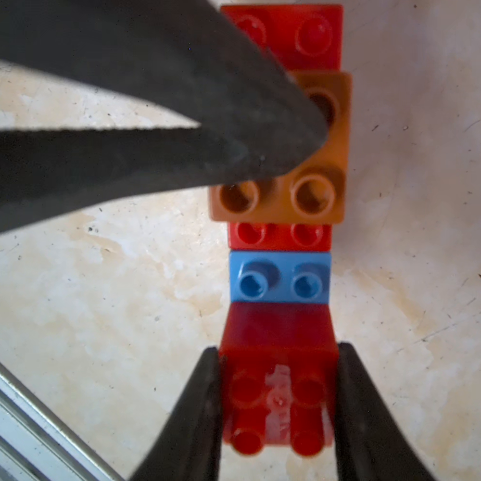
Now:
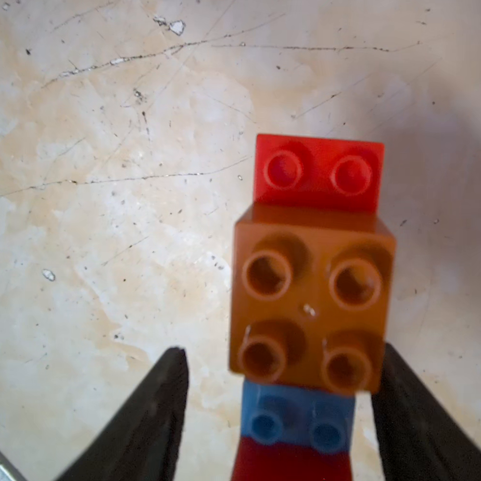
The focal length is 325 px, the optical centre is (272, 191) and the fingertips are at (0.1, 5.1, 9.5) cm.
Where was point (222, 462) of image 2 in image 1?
[193, 347]
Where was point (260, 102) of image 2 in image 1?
out of view
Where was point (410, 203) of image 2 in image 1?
[383, 109]
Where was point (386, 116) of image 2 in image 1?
[368, 17]
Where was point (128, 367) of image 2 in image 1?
[103, 259]
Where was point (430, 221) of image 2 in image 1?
[400, 127]
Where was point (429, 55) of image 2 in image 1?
out of view
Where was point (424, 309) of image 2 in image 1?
[387, 211]
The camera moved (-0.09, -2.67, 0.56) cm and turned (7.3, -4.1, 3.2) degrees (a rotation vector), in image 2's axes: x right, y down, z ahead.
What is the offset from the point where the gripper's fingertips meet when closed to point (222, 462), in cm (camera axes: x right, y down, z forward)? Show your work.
Same point in image 1: (193, 347)
Lens distortion: small, but non-square pixels can throw off triangulation
Depth ≈ 18.5 cm
Right of the camera ≈ -2.9 cm
Down from the camera ≈ 14.5 cm
From the fingertips = (right, down, depth) - fingertips = (-2.9, 14.5, 18.5) - (0.1, 5.1, 9.5) = (-3.0, 9.4, 9.0) cm
Between the fingers? no
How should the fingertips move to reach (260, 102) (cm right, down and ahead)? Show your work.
Same point in image 1: out of view, so can't triangulate
Depth ≈ 15.7 cm
Right of the camera ≈ -0.6 cm
Down from the camera ≈ -4.0 cm
From the fingertips = (right, down, depth) - fingertips = (-0.6, -4.0, 15.7) - (0.1, 5.1, 9.5) = (-0.7, -9.1, 6.2) cm
Between the fingers? no
